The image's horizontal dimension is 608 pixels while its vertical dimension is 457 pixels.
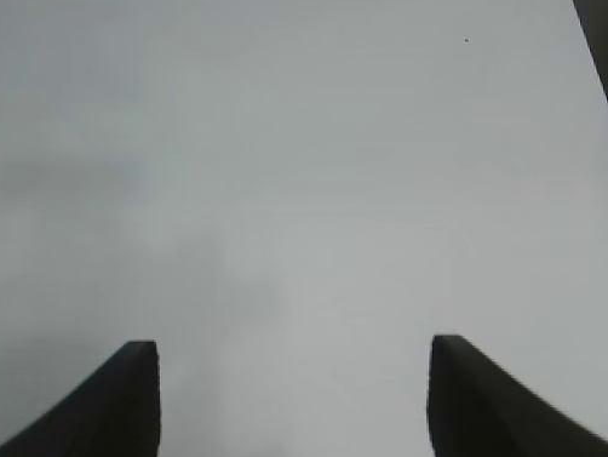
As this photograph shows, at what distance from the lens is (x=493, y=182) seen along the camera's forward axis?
0.43m

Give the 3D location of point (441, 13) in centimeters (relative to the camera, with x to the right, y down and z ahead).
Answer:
(11.6, -18.1, 51.7)

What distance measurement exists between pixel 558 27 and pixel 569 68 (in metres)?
0.05

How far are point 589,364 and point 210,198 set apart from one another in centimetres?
25.2

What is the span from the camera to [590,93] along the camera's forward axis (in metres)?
0.48

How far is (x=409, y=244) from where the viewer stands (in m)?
0.40

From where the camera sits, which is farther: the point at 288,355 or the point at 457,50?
the point at 457,50

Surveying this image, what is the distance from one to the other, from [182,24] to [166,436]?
32.1 cm

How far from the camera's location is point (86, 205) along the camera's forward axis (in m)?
0.39

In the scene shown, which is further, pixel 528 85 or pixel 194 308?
pixel 528 85

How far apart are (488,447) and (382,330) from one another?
0.28 m

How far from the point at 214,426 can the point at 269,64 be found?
0.901ft

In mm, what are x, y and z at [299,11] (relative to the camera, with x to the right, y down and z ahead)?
(-4, -181, 505)

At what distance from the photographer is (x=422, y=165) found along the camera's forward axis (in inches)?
16.99

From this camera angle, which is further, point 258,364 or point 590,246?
point 590,246

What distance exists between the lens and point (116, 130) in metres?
0.43

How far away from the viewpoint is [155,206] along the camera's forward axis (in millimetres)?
397

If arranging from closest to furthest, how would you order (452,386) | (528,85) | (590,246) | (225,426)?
(452,386) → (225,426) → (590,246) → (528,85)

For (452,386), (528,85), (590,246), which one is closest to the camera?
(452,386)

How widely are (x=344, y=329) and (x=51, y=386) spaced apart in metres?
0.17

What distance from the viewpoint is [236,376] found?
0.34 m

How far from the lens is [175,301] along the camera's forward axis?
36.4cm

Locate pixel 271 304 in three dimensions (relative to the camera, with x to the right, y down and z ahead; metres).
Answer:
(-0.020, 0.046, 0.368)
